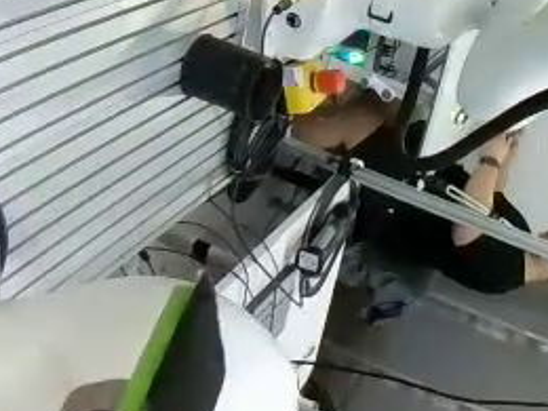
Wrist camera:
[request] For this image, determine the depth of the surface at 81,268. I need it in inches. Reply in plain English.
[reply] From where the picture was taken, the surface at 81,268 is about 35.2 inches away.
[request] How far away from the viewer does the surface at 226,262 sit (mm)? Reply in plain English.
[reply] Along the camera's viewing axis, the surface at 226,262 is 1084 millimeters out.
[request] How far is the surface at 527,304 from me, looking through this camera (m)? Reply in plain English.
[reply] From the lens, the surface at 527,304 is about 3.765 meters away.
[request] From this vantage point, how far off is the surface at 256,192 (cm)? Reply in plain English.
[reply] In camera coordinates, the surface at 256,192 has a depth of 118.9 centimeters.
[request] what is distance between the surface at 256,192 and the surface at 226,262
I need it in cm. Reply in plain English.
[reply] Going straight from the surface at 256,192 to the surface at 226,262 covers 15.0 centimeters.
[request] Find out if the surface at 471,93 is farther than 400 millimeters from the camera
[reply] yes
